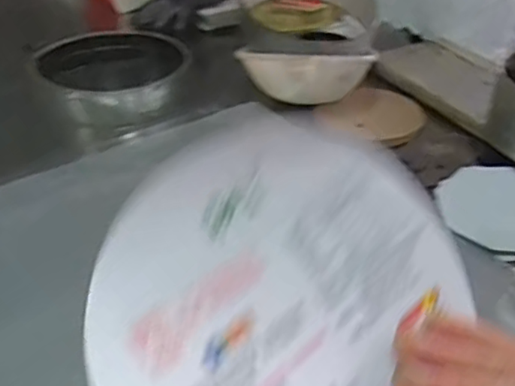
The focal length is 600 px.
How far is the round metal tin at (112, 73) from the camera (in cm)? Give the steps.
Edges: (32, 64), (191, 64)
Physical span: about 21.1 cm
Apparent span = 191 - 32 = 159 px
Depth = focal length * physical span / apparent span = 600 * 21.1 / 159 = 79.6 cm
